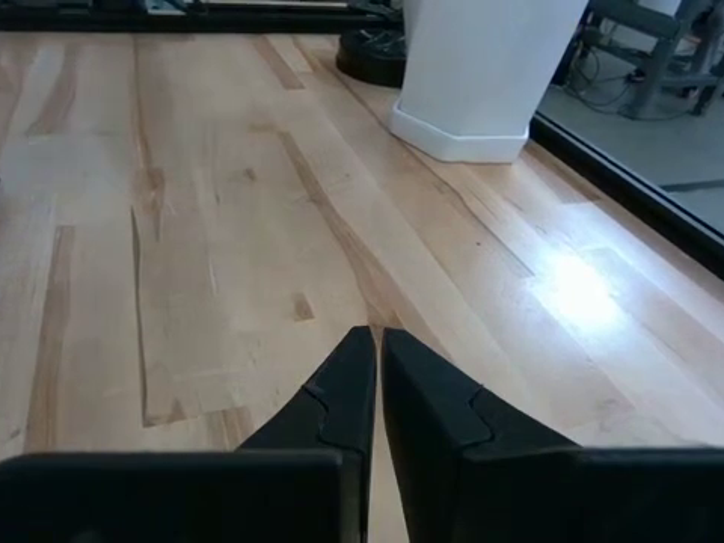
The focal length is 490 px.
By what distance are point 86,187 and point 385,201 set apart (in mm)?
205

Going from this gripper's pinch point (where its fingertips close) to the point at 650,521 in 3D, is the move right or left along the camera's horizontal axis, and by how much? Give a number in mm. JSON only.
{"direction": "right", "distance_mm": 16}

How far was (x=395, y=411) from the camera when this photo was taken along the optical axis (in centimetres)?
8.9

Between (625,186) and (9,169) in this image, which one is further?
(625,186)

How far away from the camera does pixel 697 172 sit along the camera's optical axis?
2195mm

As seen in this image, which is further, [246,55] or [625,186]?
[246,55]

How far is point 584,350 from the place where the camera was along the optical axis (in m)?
0.26

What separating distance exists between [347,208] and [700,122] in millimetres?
3093

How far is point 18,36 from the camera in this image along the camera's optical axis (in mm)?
536

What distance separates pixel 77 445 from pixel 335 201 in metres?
0.22

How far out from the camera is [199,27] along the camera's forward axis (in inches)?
24.21

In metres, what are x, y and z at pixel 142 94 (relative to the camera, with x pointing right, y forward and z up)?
(-0.207, 0.450, 0.167)

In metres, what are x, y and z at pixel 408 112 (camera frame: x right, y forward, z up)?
(0.039, 0.423, 0.137)

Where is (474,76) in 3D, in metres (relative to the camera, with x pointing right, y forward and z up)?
(0.084, 0.369, 0.146)

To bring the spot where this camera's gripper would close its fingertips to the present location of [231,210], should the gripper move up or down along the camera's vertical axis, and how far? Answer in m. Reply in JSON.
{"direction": "up", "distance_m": 0.058}

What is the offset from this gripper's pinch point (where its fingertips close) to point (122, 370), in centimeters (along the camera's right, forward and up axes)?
(-11.2, 10.4, -2.6)

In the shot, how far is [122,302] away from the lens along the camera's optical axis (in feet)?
0.81

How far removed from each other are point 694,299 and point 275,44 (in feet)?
1.74

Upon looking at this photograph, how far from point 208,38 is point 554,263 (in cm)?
51.0

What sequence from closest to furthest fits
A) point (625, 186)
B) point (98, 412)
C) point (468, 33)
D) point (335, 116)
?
point (98, 412), point (468, 33), point (625, 186), point (335, 116)

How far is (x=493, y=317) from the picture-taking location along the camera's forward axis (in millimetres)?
272

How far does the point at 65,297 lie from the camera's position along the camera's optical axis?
24.3cm

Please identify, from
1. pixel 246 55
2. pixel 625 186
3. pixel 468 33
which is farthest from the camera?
pixel 246 55

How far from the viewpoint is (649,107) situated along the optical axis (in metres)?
2.79

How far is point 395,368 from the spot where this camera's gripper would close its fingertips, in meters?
0.02

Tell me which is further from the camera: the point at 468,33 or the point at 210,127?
the point at 210,127

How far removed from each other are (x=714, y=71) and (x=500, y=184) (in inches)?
139.16
